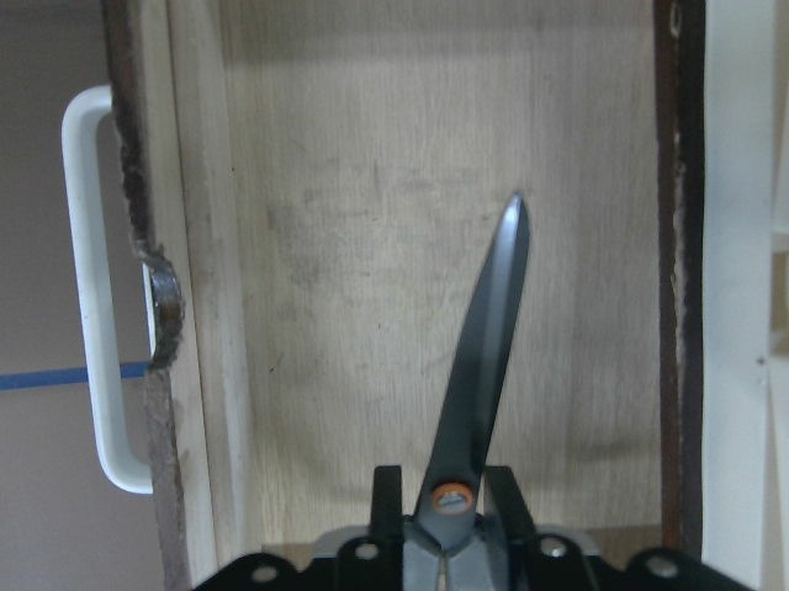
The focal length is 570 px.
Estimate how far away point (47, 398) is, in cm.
37.3
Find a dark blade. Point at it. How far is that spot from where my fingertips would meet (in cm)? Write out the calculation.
Where the fingertips would meet: pixel (442, 502), depth ≈ 16.0 cm
Dark blade: pixel (445, 511), depth ≈ 14.4 cm
Forward = object depth - fingertip depth = 14.4 - 16.0 = -1.6 cm
Right of the fingertips ≈ 0.0 cm
Down from the fingertips ≈ -0.3 cm
Distance = √(forward² + right² + down²) = √((-1.6)² + 0.0² + (-0.3)²) = 1.6 cm
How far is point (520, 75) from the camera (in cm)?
25.6
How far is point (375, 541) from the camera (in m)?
0.12
